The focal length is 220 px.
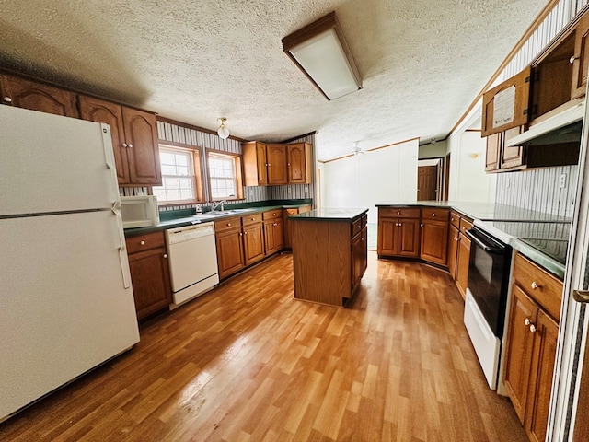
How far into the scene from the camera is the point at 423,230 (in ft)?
10.7

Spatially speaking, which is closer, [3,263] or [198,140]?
[3,263]

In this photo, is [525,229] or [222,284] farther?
[222,284]

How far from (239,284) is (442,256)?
2.78 meters

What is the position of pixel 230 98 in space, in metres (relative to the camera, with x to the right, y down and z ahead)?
(-0.71, -1.35, 2.45)

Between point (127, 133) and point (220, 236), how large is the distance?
1.43m

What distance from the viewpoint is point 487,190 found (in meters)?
4.80

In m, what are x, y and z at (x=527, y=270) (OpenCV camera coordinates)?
(1.06, 0.22, 1.01)

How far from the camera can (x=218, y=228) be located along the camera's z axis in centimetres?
286

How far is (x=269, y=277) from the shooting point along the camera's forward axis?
3148 millimetres

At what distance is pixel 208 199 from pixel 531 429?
3670mm

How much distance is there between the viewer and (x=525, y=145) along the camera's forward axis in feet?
5.11

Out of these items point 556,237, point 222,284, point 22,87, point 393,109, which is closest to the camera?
point 556,237

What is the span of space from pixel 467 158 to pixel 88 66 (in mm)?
6267

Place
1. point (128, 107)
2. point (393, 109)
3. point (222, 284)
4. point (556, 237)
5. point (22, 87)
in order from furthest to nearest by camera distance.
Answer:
1. point (393, 109)
2. point (222, 284)
3. point (128, 107)
4. point (22, 87)
5. point (556, 237)

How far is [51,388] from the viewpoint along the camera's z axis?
132cm

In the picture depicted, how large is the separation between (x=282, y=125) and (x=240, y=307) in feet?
9.31

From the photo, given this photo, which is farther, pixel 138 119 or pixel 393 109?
pixel 393 109

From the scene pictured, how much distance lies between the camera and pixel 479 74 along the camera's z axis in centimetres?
262

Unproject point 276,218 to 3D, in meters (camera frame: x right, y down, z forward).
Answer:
(-0.34, -0.04, 4.17)

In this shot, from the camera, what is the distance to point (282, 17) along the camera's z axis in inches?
56.3

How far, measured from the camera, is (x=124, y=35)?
1393 mm

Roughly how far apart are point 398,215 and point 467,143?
312 cm
